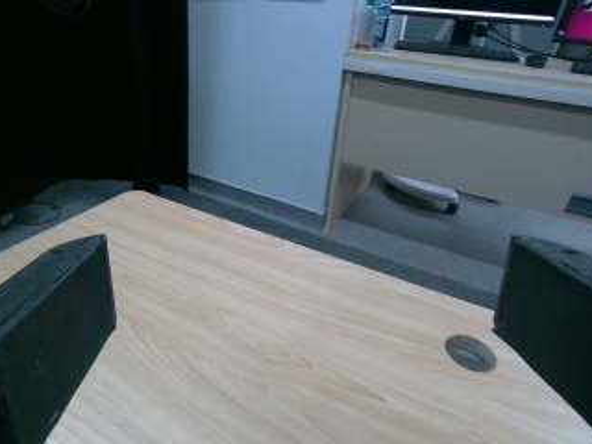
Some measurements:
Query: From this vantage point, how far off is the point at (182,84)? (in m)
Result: 1.43 m
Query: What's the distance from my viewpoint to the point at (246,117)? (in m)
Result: 1.73 m
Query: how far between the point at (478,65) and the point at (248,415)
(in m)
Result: 1.38 m
